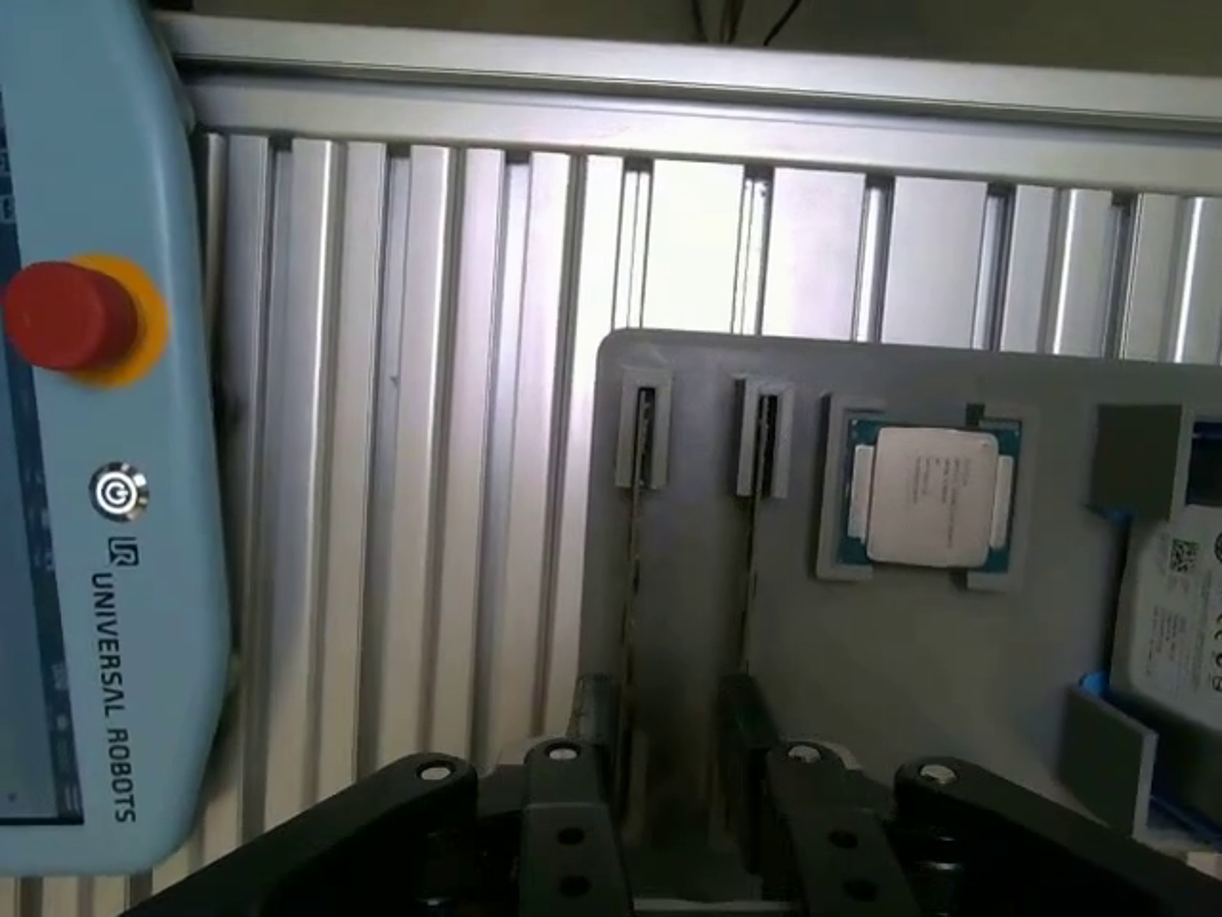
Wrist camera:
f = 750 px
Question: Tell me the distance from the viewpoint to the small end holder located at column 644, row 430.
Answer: I'd say 8.8 inches.

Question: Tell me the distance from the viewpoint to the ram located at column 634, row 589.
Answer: I'd say 9.7 inches.

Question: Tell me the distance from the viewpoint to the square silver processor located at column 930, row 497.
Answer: I'd say 9.0 inches.

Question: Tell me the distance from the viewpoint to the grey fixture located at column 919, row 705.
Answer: I'd say 9.7 inches.

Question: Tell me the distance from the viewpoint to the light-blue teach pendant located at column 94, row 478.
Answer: I'd say 8.7 inches.

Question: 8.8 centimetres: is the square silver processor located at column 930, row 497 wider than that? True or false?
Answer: False

